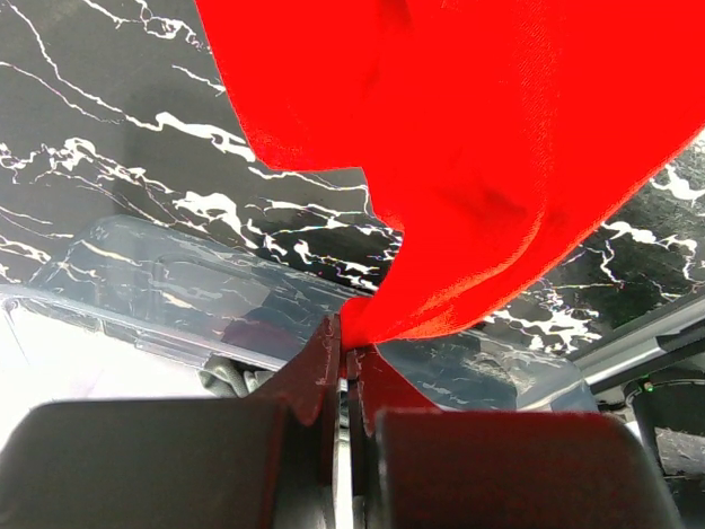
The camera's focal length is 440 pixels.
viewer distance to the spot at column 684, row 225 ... 23.4 centimeters
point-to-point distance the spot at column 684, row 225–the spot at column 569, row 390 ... 17.3 centimeters
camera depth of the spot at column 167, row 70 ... 20.3 centimeters
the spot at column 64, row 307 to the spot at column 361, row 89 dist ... 18.1 centimeters
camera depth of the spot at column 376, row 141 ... 19.1 centimeters
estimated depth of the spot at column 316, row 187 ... 24.6 centimeters
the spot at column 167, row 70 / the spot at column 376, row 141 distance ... 10.3 centimeters
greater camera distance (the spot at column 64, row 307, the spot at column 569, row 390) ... the spot at column 569, row 390
